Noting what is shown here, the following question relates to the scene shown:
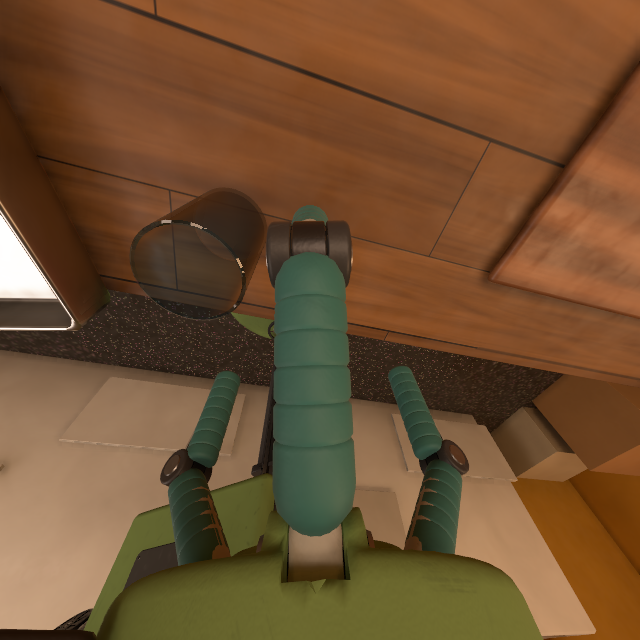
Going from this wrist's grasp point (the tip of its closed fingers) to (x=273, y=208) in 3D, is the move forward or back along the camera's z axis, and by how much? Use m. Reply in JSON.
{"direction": "forward", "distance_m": 0.139}

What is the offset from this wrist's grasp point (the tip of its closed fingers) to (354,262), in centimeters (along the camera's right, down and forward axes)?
(4.6, -7.9, 17.9)

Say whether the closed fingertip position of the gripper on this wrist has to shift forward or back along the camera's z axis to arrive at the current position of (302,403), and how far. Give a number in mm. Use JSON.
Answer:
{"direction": "back", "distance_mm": 93}

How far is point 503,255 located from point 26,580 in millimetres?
1646

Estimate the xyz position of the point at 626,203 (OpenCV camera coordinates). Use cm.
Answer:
(32.2, -12.2, 26.6)

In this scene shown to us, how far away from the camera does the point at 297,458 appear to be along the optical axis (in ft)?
0.122

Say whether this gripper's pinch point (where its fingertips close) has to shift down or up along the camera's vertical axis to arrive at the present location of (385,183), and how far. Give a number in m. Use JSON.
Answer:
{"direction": "up", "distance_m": 0.149}

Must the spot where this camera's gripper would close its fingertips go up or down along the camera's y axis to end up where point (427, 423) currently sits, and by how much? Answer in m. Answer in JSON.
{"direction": "down", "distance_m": 0.039}

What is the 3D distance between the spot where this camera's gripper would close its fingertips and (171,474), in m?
0.084

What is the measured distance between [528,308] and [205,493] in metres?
0.440

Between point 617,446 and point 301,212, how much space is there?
230.1cm

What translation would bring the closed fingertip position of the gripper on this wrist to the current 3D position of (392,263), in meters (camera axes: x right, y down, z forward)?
(0.093, -0.079, 0.181)

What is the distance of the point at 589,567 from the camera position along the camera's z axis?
68.50 inches

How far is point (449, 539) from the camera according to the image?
0.258ft

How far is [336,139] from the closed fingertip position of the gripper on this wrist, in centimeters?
20.8

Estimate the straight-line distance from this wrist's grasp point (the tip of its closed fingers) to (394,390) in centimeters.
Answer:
5.4

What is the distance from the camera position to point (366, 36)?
199 mm

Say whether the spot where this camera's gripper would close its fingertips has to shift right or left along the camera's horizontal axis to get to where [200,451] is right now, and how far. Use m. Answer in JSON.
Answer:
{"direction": "left", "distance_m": 0.047}

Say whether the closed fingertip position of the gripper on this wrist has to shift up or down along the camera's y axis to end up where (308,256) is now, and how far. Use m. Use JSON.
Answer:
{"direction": "up", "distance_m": 0.020}

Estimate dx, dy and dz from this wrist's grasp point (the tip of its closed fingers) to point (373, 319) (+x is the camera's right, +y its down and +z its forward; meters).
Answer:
(0.080, -0.009, 0.232)
